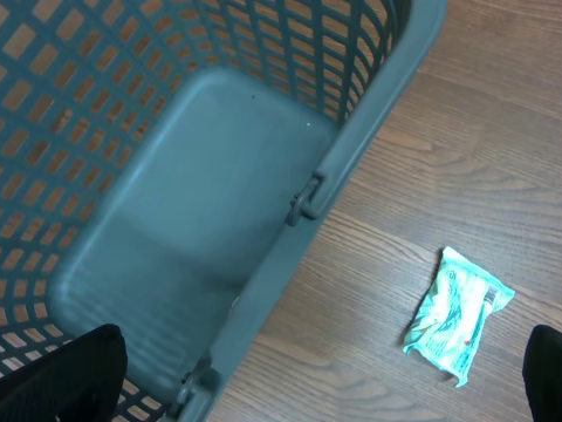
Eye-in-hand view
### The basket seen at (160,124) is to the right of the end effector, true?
No.

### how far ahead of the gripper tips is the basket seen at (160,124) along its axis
Roughly 0.395 m.

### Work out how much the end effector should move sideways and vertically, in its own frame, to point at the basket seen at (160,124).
Left 0.193 m; down 0.036 m.

